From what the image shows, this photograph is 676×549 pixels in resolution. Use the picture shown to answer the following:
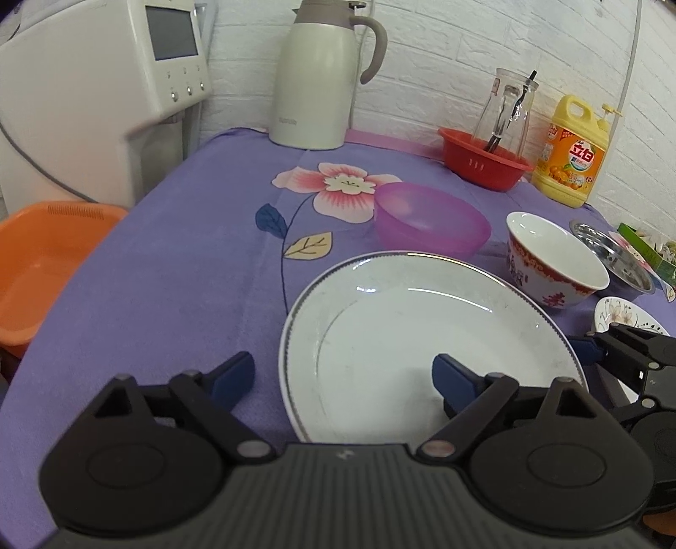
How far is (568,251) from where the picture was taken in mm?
261

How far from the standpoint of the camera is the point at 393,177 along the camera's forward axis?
0.409 m

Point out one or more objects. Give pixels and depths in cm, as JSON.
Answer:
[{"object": "translucent purple plastic bowl", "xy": [430, 222], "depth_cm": 28.7}, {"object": "shiny steel bowl", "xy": [612, 253], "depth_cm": 31.1}, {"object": "purple tablecloth", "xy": [168, 275], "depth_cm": 19.4}]

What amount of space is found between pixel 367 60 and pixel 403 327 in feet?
1.760

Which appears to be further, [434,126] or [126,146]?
[434,126]

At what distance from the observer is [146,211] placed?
0.828 ft

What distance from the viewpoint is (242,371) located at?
12.8 centimetres

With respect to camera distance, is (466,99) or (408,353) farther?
(466,99)

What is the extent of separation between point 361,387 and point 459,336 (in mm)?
72

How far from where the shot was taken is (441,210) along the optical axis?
0.283 meters

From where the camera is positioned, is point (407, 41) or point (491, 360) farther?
point (407, 41)

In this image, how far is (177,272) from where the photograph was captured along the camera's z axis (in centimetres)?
19.9

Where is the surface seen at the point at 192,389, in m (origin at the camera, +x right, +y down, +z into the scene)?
(-0.047, 0.033, 0.083)

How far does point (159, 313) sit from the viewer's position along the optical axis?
0.168 meters

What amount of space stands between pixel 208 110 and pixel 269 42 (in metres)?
0.182

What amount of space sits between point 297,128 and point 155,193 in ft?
0.818

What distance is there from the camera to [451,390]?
122mm

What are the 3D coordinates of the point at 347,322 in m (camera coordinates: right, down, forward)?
(-0.001, 0.023, 0.169)
